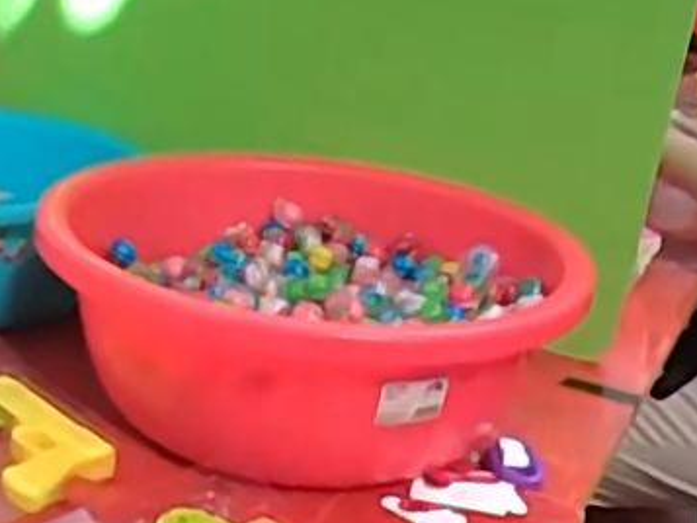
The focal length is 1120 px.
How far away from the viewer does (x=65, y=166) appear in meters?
0.910

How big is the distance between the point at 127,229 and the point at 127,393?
214 millimetres

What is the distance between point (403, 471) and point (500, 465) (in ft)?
0.202

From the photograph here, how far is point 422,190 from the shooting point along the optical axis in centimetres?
79.9

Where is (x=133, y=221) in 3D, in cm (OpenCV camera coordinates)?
(-15.3, -2.9, 79.7)

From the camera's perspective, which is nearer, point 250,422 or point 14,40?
point 250,422

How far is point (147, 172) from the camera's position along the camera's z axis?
2.573 ft

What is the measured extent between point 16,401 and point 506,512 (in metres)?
0.278

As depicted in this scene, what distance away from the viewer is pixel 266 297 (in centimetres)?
66.7

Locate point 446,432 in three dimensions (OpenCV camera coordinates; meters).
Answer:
(0.054, 0.095, 0.629)

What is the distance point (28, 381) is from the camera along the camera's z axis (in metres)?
0.649

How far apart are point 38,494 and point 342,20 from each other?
52.9 centimetres

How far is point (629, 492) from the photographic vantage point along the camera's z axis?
1113mm

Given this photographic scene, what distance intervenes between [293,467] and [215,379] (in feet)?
0.237

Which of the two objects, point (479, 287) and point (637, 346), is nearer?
point (479, 287)

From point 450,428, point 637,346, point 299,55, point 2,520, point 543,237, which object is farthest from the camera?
point 299,55

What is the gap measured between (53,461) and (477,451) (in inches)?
9.51

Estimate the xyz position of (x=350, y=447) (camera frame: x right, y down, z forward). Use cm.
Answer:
(0.1, 9.6, 58.1)

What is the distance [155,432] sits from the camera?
61.3cm

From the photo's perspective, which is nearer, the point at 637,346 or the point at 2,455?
the point at 2,455

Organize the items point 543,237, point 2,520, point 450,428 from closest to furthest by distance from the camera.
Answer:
point 2,520 < point 450,428 < point 543,237

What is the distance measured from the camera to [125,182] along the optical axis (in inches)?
30.40

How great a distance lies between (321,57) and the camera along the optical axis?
1.030m
